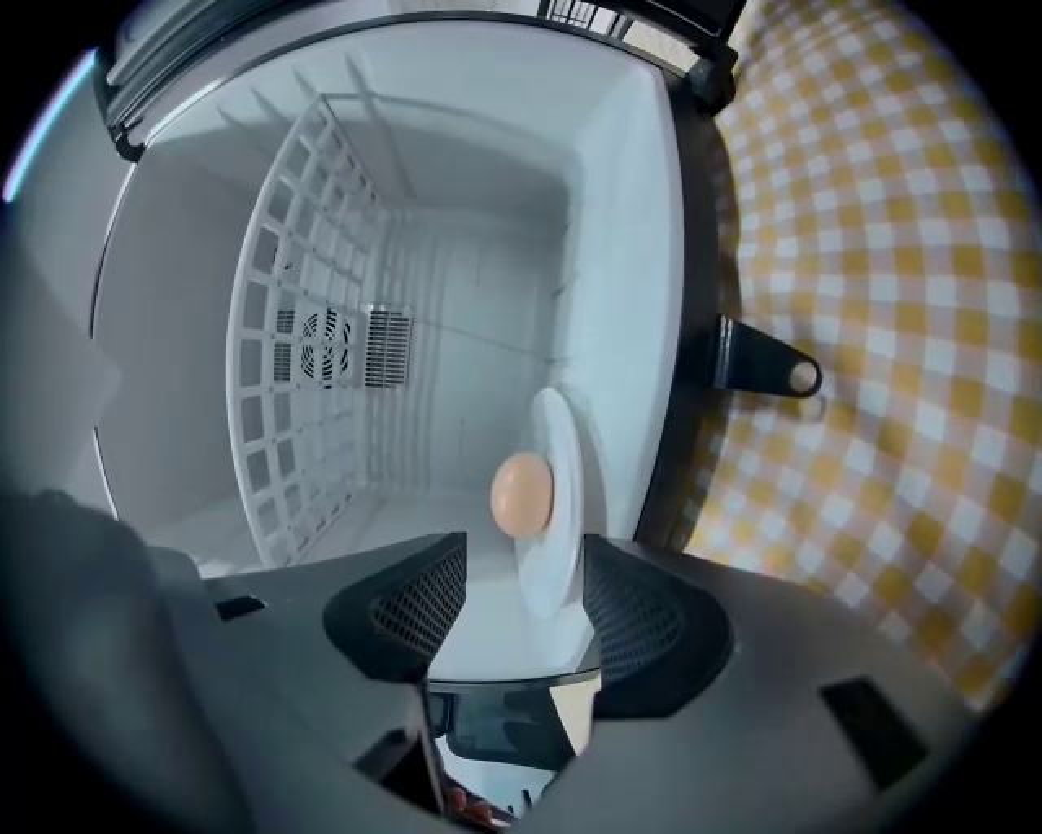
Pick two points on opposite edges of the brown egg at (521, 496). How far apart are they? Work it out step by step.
True span ≈ 5.4 cm
Opposite edges: (521, 452), (521, 538)
Span in pixels = 538 − 452 = 86 px
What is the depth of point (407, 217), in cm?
22.7
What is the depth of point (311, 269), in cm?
22.0
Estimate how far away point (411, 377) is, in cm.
26.7
